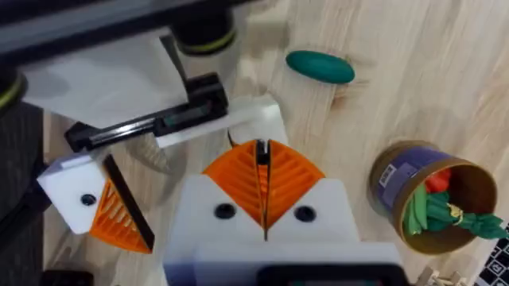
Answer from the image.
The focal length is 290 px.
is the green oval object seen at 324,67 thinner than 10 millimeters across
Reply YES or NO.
NO.
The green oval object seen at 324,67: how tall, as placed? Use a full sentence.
In this pose, the height of the green oval object seen at 324,67 is 31 millimeters.
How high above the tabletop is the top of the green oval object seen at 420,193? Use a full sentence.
The top of the green oval object seen at 420,193 is 102 millimeters above the tabletop.
